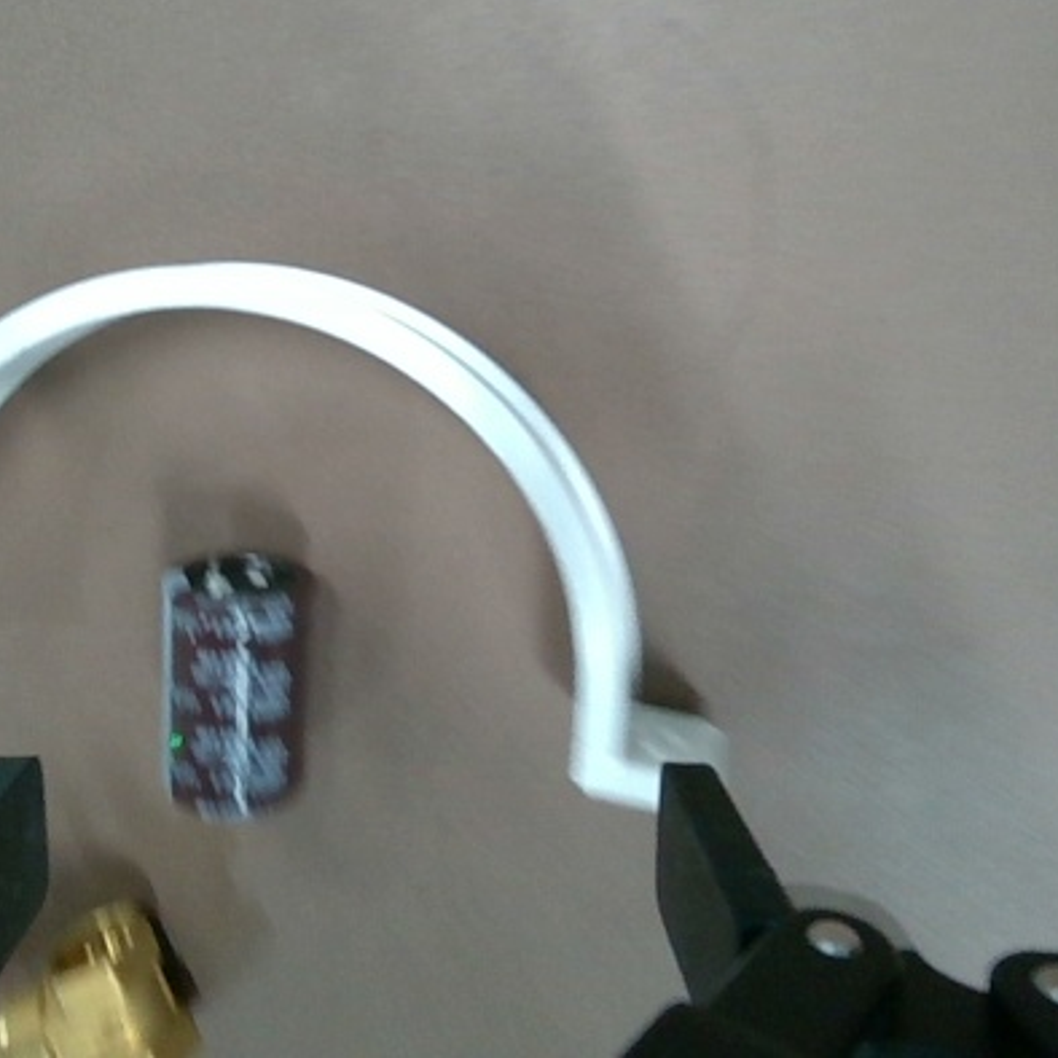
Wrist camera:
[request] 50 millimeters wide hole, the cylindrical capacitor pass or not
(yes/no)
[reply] yes
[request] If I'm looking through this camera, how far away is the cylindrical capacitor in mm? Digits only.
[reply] 199
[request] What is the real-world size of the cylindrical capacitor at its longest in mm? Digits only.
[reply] 52
